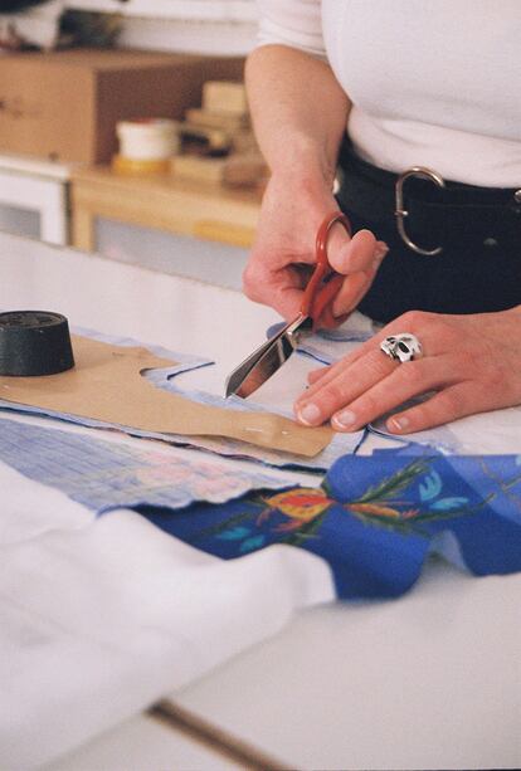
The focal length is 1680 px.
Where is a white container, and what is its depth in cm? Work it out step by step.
Location: (147, 138)
Edge pixels: (118, 138), (178, 138)
Size in pixels = 178 - 118 = 60 px
Real size ~ 9.9 cm
Depth = focal length * real size / size in pixels = 1680 * 9.9 / 60 = 277.2 cm
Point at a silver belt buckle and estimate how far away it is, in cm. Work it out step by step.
Location: (405, 213)
Edge pixels: (413, 250), (414, 166)
Size in pixels = sqrt((414 - 413)**2 + (250 - 166)**2) = 84 px
Real size ~ 7.6 cm
Depth = focal length * real size / size in pixels = 1680 * 7.6 / 84 = 152.0 cm
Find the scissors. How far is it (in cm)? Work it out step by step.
Location: (298, 325)
Edge pixels: (243, 398), (350, 223)
Size in pixels = sqrt((350 - 243)**2 + (398 - 223)**2) = 205 px
Real size ~ 17.6 cm
Depth = focal length * real size / size in pixels = 1680 * 17.6 / 205 = 144.2 cm
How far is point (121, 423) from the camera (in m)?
1.294
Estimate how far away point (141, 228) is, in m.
2.838
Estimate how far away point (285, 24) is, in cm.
168.7
